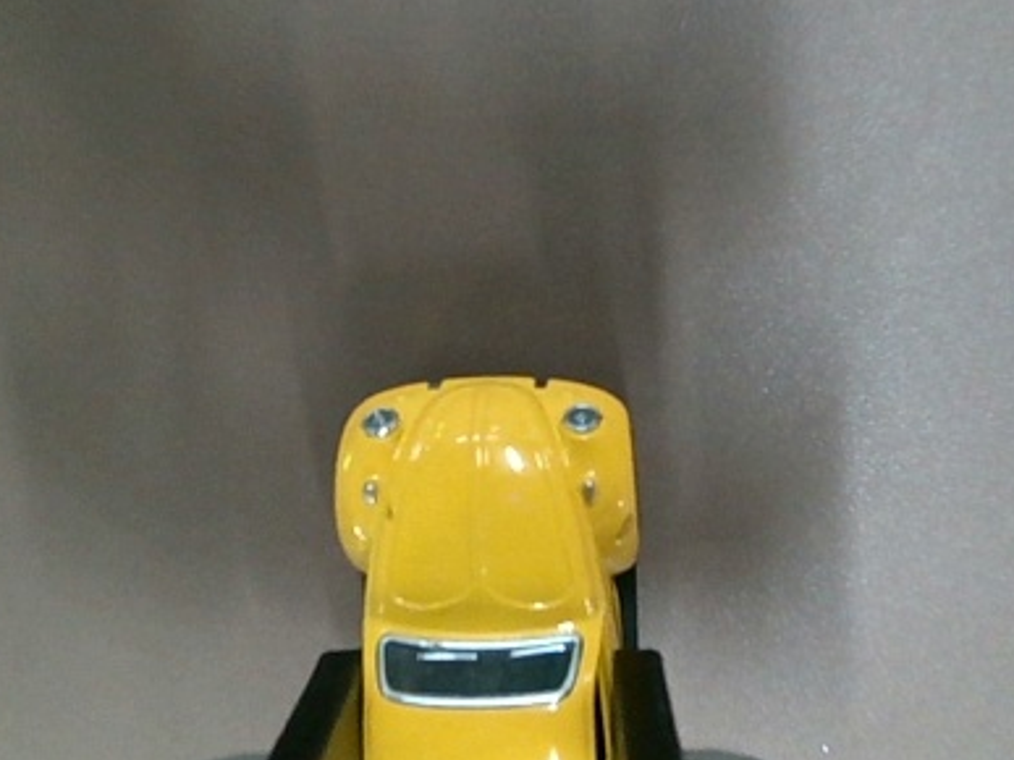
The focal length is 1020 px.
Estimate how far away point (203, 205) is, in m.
0.166
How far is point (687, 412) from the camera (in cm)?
16.6
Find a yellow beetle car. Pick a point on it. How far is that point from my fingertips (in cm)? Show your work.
Where the fingertips would meet: pixel (492, 698), depth ≈ 16.4 cm
Yellow beetle car: pixel (486, 488), depth ≈ 14.2 cm
Ahead = object depth − fingertip depth = 14.2 − 16.4 = -2.2 cm
Right of the fingertips ≈ 0.1 cm
Down from the fingertips ≈ -3.7 cm
Distance = √(ahead² + right² + down²) = √((-2.2)² + 0.1² + (-3.7)²) = 4.3 cm
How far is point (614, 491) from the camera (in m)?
0.151
